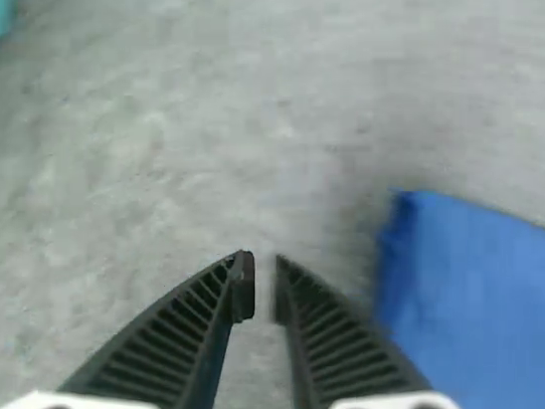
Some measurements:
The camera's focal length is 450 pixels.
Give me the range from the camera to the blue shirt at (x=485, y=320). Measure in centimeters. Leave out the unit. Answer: 25.2
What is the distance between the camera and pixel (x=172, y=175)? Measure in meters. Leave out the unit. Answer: 0.243
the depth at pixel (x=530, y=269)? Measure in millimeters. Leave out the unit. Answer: 262
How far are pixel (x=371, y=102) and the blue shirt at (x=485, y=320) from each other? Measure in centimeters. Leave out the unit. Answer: 14.2
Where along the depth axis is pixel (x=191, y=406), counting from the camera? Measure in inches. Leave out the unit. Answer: 3.3
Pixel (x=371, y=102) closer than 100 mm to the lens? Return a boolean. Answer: False
